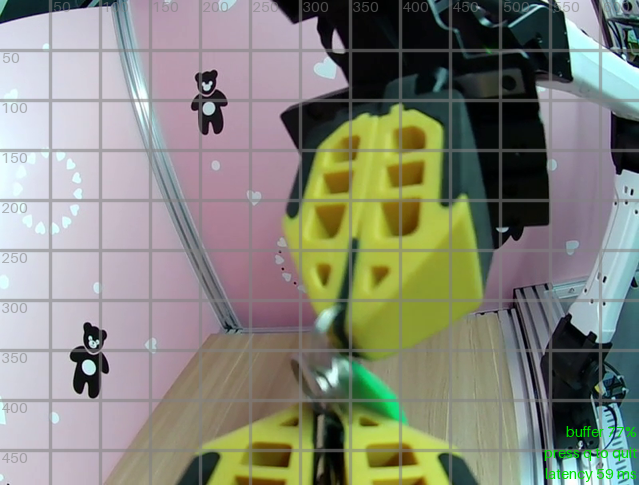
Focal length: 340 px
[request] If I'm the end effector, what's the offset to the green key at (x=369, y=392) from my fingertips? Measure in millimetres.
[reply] 7 mm right, 19 mm up, 6 mm back
